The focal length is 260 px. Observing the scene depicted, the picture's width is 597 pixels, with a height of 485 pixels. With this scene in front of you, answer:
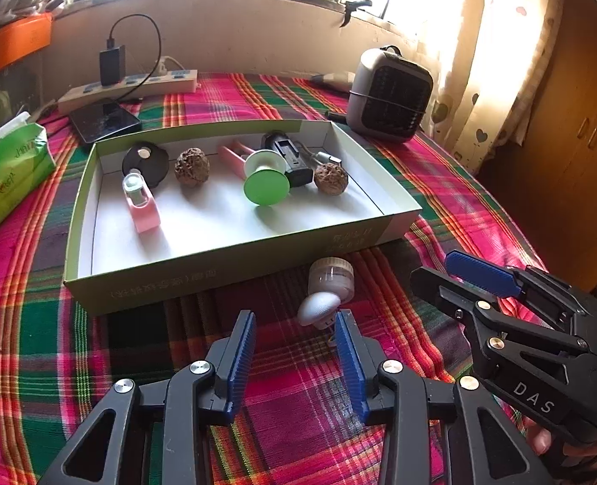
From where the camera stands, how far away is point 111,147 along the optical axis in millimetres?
173

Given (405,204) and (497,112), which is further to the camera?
(497,112)

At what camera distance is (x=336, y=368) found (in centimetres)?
13.2

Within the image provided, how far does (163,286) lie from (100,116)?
29.2cm

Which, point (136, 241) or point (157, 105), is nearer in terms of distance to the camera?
point (136, 241)

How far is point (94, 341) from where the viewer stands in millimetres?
104

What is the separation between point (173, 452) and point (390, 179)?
22.9 centimetres

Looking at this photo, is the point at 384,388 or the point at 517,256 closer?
the point at 384,388

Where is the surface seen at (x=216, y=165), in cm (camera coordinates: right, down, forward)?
(-7.4, -7.0, 22.1)

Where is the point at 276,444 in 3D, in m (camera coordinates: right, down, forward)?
(-0.010, 0.097, 0.098)

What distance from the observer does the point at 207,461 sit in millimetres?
45

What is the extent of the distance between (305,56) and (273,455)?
27.09 inches

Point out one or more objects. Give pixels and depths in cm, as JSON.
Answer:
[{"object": "green suction disc", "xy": [261, 186], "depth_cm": 18.6}, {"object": "white mushroom-shaped light", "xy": [319, 308], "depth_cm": 13.2}, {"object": "black round fob", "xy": [146, 161], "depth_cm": 17.9}, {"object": "pink tape holder", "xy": [141, 204], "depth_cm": 15.0}, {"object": "small beige-capped jar", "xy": [331, 278], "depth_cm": 14.2}, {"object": "black charger", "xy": [290, 157], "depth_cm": 22.3}]

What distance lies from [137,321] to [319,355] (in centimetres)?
10.4

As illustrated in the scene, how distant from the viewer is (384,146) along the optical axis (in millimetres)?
344

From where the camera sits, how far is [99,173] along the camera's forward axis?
6.65 inches

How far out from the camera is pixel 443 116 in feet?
1.502

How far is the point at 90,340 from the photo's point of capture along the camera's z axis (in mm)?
104
